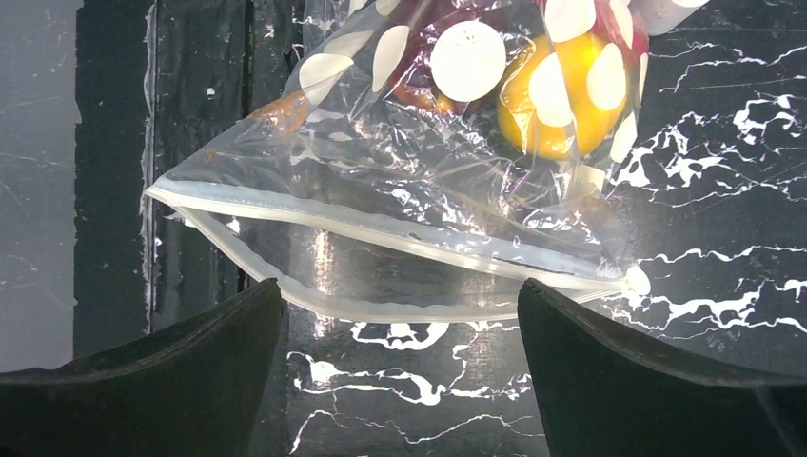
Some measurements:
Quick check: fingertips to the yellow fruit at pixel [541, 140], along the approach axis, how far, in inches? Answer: about 2.2in
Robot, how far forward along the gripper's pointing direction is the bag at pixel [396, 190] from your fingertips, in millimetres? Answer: about 25mm
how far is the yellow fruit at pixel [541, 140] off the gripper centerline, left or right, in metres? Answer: 0.060m right
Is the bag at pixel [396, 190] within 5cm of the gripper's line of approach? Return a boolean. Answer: true
